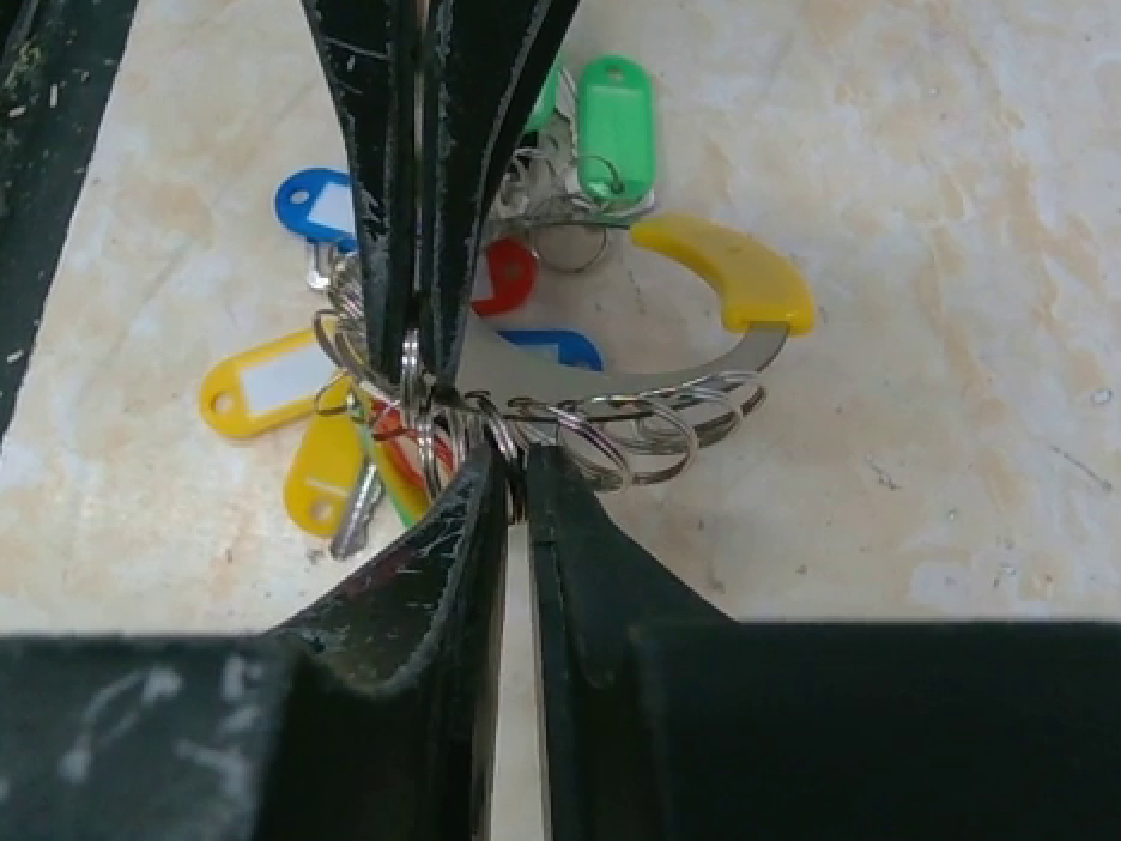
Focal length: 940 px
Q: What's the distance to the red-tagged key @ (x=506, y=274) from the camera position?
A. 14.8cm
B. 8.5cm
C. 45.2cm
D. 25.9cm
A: D.
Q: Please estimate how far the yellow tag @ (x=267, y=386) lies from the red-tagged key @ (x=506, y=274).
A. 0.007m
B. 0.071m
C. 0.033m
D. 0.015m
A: B.
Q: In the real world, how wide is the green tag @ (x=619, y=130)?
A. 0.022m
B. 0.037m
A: A.
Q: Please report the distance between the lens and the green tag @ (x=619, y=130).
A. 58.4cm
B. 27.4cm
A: B.
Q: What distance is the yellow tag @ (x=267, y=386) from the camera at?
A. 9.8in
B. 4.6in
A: A.
